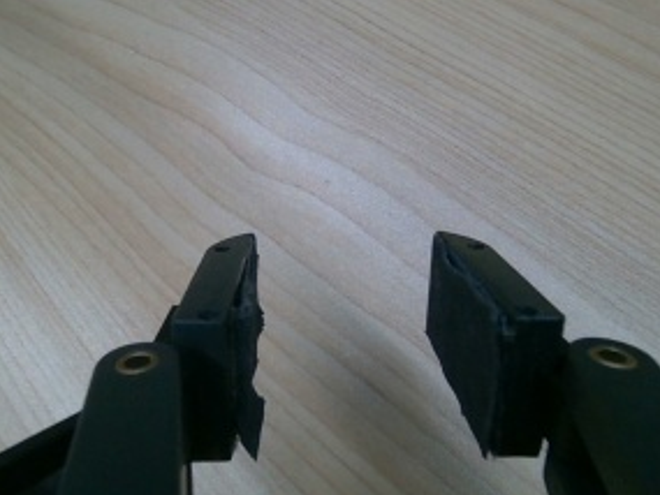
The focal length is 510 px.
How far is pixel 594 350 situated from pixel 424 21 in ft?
0.468

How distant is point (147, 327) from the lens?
0.445 ft

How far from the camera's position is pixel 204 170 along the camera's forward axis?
156mm

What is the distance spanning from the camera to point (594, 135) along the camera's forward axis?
0.508 ft

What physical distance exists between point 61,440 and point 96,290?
85 millimetres

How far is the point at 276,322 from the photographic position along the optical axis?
0.135m

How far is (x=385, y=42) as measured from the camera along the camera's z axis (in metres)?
0.174

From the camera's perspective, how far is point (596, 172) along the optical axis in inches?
5.89

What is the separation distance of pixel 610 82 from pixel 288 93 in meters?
0.103

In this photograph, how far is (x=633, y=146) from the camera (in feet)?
0.501

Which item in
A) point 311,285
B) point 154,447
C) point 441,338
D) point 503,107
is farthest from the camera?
point 503,107

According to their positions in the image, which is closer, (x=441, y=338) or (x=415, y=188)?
(x=441, y=338)

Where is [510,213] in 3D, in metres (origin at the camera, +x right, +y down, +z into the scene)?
(0.051, -0.010, 0.145)

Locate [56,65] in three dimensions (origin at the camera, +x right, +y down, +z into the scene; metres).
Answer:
(-0.101, -0.067, 0.178)

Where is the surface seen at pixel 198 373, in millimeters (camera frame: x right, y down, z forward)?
(-19, 18, 70)

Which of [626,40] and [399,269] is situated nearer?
[399,269]

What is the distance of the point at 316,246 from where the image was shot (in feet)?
0.471

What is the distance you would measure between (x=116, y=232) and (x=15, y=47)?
0.098m

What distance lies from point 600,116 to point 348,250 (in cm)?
8.9

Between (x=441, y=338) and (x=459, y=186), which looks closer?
(x=441, y=338)

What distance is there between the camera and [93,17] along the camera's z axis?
0.616 ft

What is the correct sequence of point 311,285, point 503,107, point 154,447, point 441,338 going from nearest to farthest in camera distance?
1. point 154,447
2. point 441,338
3. point 311,285
4. point 503,107

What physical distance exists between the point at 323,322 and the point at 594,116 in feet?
0.345
